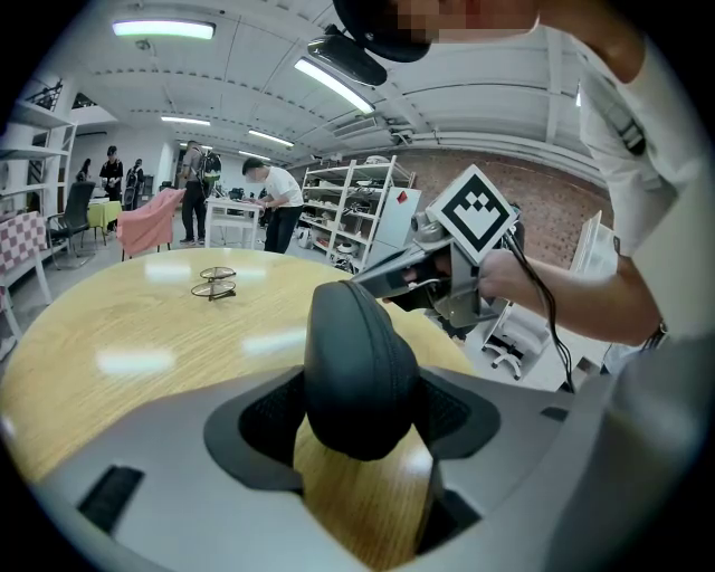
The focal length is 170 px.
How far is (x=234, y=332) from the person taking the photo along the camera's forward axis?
15.0 centimetres

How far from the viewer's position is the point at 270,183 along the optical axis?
1.66 m

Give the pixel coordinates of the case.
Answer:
[359, 368]

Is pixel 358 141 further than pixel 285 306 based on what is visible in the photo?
Yes

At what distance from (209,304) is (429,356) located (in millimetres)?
298

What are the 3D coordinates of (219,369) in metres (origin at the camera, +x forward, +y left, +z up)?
(0.108, 0.114, -0.070)

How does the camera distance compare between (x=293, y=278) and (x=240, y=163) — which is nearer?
(x=293, y=278)

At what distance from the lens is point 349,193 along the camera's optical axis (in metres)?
2.98

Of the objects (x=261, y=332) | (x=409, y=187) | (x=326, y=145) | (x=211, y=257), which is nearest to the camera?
(x=261, y=332)

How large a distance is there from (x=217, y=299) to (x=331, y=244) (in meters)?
3.21

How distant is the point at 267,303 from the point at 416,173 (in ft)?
10.74

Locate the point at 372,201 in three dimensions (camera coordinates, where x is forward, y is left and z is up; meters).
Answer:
(3.035, -0.302, 1.614)

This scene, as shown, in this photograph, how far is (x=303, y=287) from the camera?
0.30m

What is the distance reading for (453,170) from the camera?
210.7 centimetres

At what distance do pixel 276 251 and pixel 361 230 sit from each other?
1821 mm

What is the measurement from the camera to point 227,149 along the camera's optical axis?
13.496 feet

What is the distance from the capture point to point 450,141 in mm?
1813

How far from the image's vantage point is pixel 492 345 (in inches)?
62.32
